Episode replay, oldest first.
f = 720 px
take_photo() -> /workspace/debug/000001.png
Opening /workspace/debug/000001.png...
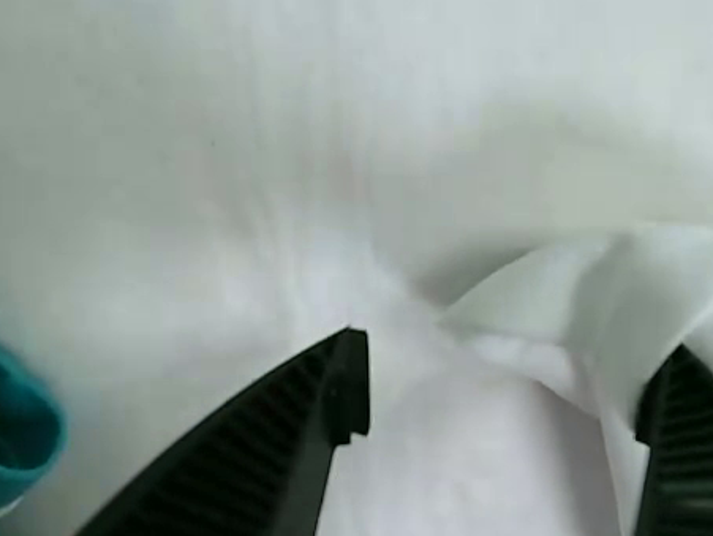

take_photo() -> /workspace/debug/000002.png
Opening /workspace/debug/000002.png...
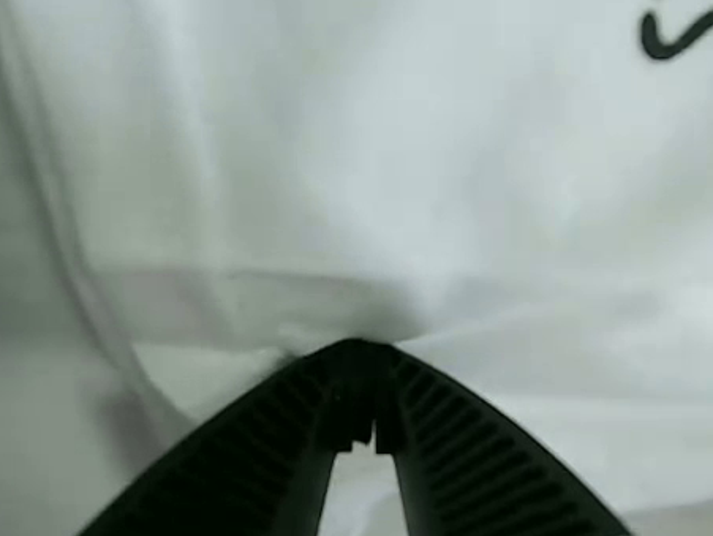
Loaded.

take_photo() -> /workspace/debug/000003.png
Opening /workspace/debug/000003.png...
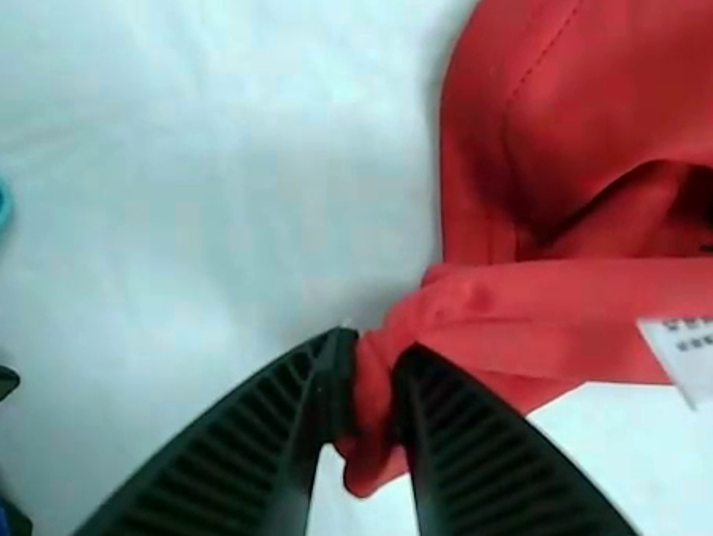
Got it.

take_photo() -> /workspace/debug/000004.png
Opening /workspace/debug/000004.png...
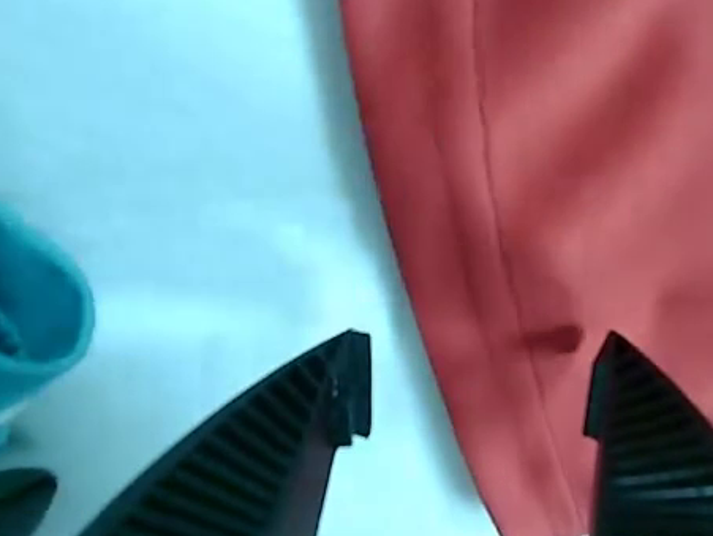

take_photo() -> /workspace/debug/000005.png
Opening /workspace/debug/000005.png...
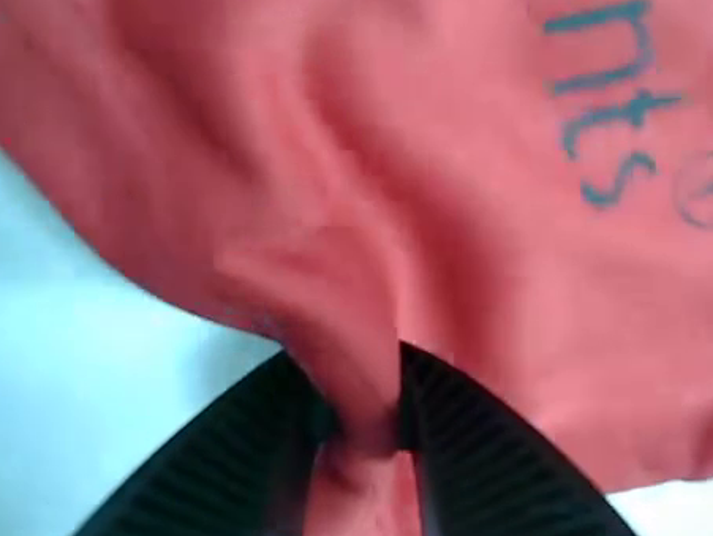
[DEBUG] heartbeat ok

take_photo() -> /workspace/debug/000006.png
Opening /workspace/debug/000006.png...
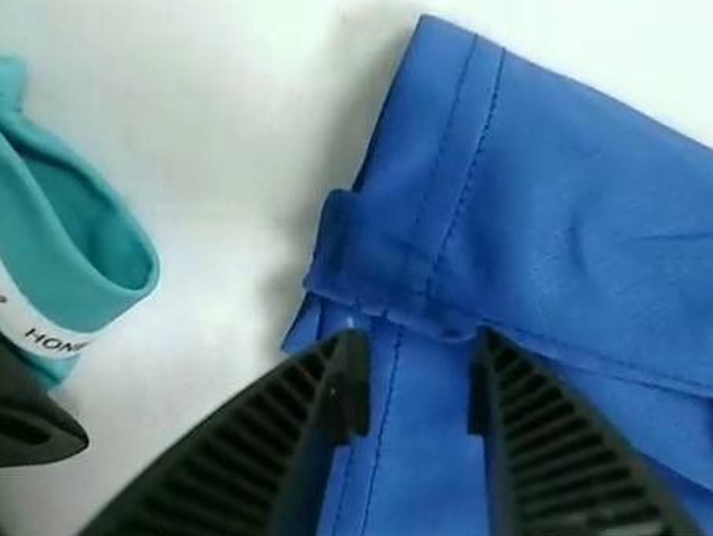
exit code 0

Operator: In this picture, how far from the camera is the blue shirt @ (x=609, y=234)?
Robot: Depth: 14.8 centimeters.
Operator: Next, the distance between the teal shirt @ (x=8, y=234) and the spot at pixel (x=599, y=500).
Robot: ~12.4 centimeters
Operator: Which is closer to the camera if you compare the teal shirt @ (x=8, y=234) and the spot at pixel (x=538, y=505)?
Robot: It's the spot at pixel (x=538, y=505).
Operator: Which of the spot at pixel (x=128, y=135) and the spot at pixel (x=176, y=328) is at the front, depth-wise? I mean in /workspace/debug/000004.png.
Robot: the spot at pixel (x=128, y=135)
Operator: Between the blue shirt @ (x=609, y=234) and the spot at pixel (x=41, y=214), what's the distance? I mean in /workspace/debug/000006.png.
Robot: approx 11.7 centimeters
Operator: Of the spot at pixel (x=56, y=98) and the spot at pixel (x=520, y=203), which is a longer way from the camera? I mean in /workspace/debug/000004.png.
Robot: The spot at pixel (x=520, y=203) is further.
